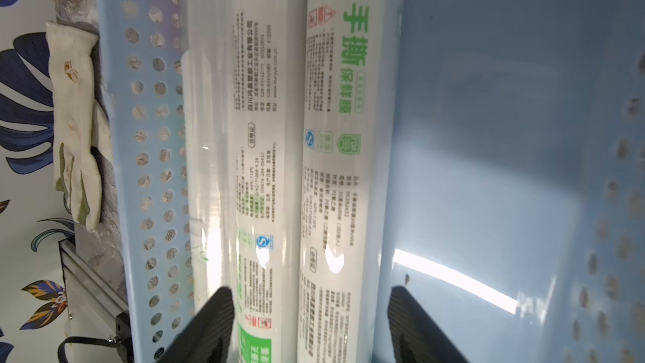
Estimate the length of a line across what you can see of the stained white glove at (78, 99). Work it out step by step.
Physical size ~ 24.4 cm
Edges: (75, 28), (85, 224)
Size in the image = sqrt((85 - 75)**2 + (224 - 28)**2) = 196 px
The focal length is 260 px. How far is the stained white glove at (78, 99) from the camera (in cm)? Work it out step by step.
Distance from the camera = focal length * physical size / size in the image = 260 * 24.4 / 196 = 32.4 cm
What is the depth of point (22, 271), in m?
0.429
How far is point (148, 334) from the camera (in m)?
0.194
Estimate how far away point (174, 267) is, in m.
0.203
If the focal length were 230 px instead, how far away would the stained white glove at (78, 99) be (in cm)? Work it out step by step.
Distance from the camera = focal length * physical size / size in the image = 230 * 24.4 / 196 = 28.6 cm
